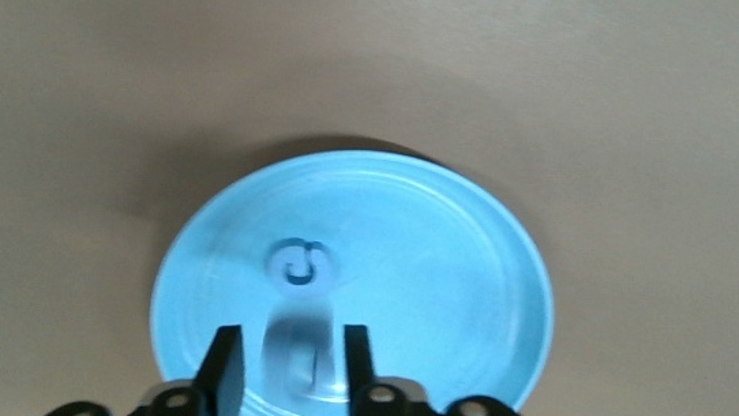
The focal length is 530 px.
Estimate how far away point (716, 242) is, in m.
0.269
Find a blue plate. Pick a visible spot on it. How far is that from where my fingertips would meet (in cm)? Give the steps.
Where the fingertips would meet: at (291, 355), depth: about 16.4 cm
Blue plate: at (327, 242), depth: about 26.1 cm
Ahead = object depth - fingertip depth = 26.1 - 16.4 = 9.7 cm
Right of the fingertips: about 1.2 cm
Down from the fingertips: about -2.1 cm
Straight-line distance = sqrt(ahead^2 + right^2 + down^2) = sqrt(9.7^2 + 1.2^2 + (-2.1)^2) = 10.0 cm
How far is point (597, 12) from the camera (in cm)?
23.1
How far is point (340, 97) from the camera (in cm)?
24.4
